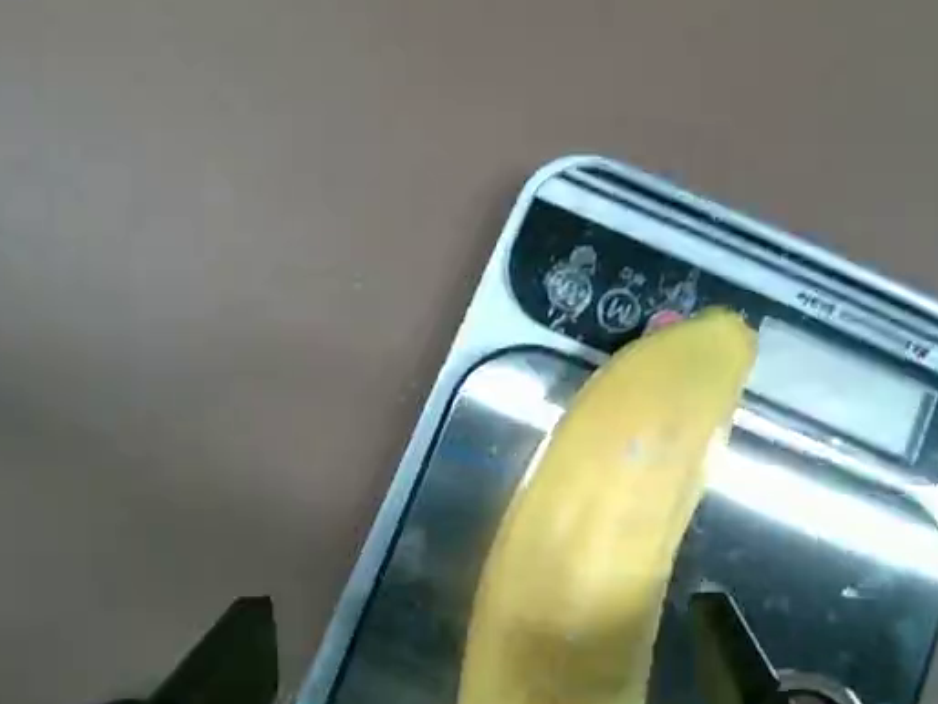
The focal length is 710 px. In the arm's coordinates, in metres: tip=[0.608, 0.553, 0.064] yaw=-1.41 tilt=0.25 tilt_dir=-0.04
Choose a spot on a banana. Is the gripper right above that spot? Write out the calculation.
Banana: pixel (603, 540)
Where the gripper would land: (489, 598)
Gap right in the image ≈ 0.024 m
Gap up in the image ≈ 0.014 m
Image right, in the arm's axes = (cos(yaw), sin(yaw)) = (cos(-1.41), sin(-1.41)) = (0.160, -0.987)
Image up, in the arm's axes = (-sin(yaw), cos(yaw)) = (0.987, 0.160)
Move = gap right * image right + gap up * image up = 0.024 * (0.160, -0.987) + 0.014 * (0.987, 0.160) = (0.018, -0.021) m
Goal = tip + move = (0.608, 0.553) + (0.018, -0.021) = (0.626, 0.532) m
Distance to move = sqrt(0.018^2 + (-0.021)^2) = 0.028 m
Lined up (within 0.02 m)? 0.028 >= 0.02, so no
